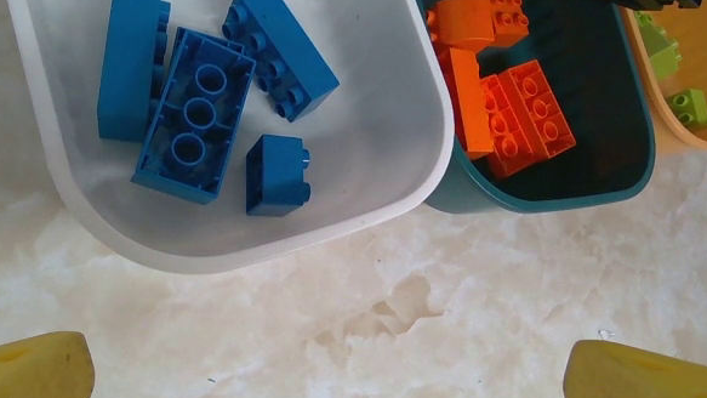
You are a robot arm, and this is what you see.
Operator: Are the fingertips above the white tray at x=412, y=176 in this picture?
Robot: no
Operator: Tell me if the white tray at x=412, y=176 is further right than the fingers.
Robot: yes
